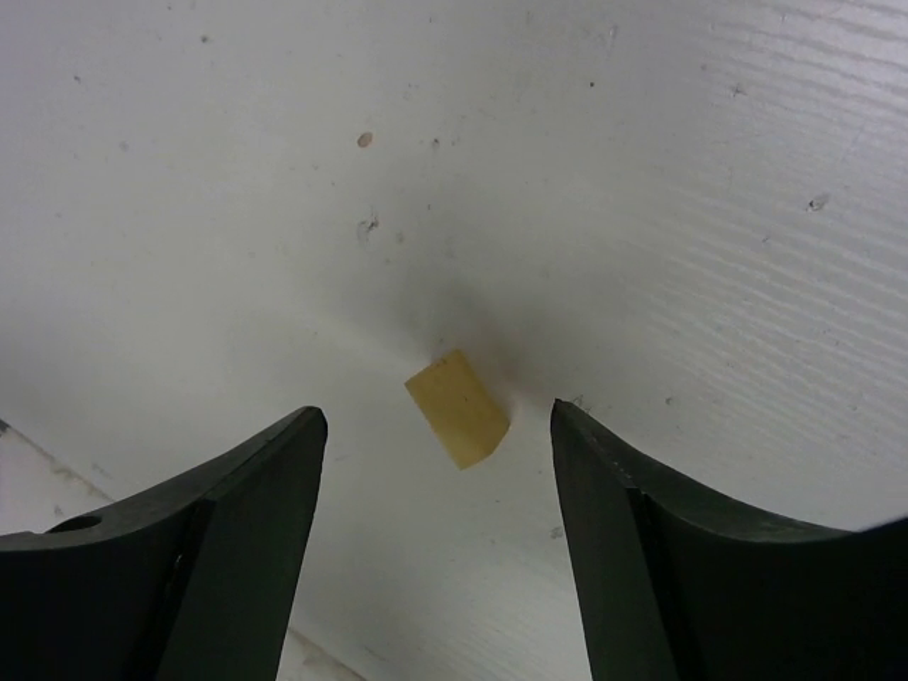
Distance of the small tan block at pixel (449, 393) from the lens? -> 6.9 inches
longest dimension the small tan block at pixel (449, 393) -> 1.3 inches
